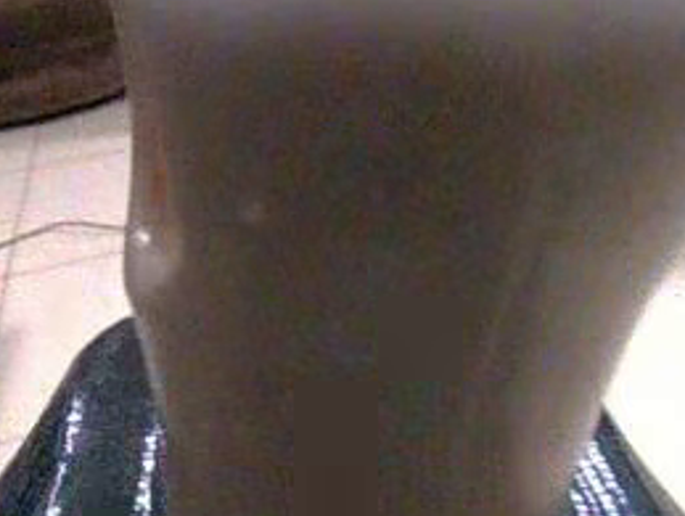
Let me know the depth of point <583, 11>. 5 centimetres
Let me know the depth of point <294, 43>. 5 centimetres
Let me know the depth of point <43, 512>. 6 centimetres
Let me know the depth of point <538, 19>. 5 centimetres
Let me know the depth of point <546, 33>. 5 centimetres
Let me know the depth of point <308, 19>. 5 centimetres
